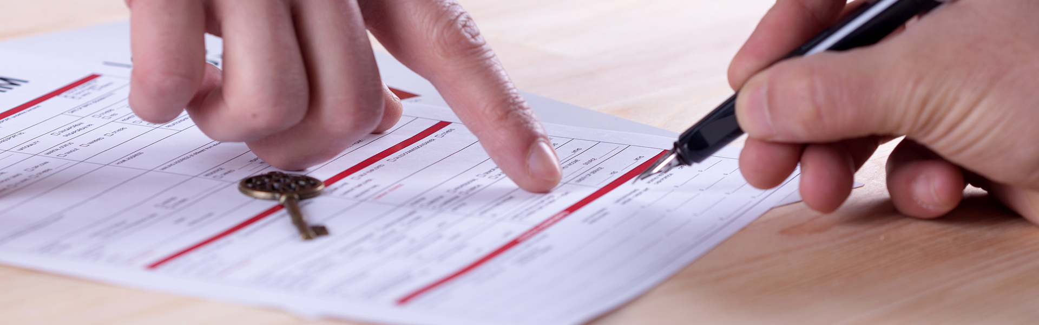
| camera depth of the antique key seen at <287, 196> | 35.6 centimeters |
